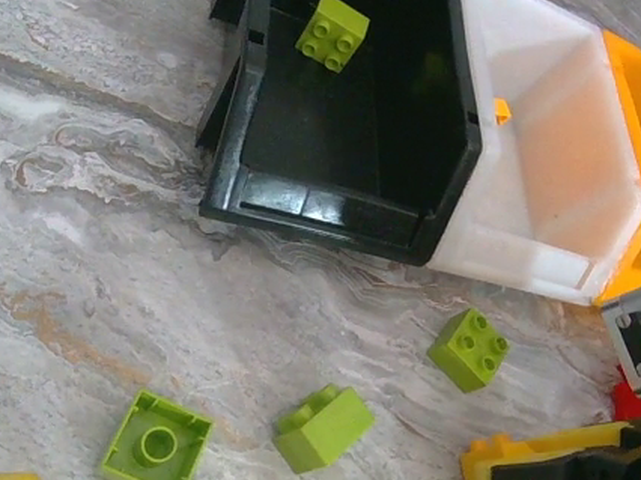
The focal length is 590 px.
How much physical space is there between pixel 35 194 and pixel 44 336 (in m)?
0.064

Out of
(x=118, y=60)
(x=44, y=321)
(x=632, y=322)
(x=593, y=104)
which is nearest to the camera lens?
(x=632, y=322)

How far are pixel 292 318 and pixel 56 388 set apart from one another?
110 millimetres

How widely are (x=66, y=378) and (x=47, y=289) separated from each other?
0.038m

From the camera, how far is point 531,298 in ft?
1.225

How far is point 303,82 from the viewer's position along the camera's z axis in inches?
14.10

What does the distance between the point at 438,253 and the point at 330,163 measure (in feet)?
0.274

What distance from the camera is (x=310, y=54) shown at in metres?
0.366

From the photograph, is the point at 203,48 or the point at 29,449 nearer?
the point at 29,449

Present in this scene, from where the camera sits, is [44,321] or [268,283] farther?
[268,283]

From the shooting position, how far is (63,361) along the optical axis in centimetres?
23.4

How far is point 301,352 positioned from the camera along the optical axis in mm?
283

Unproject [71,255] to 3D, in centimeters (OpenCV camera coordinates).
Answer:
(-10.6, 0.7, 25.4)

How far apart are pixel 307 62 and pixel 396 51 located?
0.055 metres

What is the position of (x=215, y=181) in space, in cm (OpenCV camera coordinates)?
(-4.5, -2.5, 25.6)

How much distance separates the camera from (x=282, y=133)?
0.333m

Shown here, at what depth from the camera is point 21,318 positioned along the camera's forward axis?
23.4cm

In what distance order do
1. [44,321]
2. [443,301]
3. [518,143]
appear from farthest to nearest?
[518,143] > [443,301] > [44,321]

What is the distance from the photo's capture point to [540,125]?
1.366 ft

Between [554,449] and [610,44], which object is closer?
[554,449]

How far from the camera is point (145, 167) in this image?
0.289 meters

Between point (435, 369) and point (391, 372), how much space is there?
0.095 ft

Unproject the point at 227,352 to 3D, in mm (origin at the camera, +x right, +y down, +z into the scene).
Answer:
(-42, 51, 267)
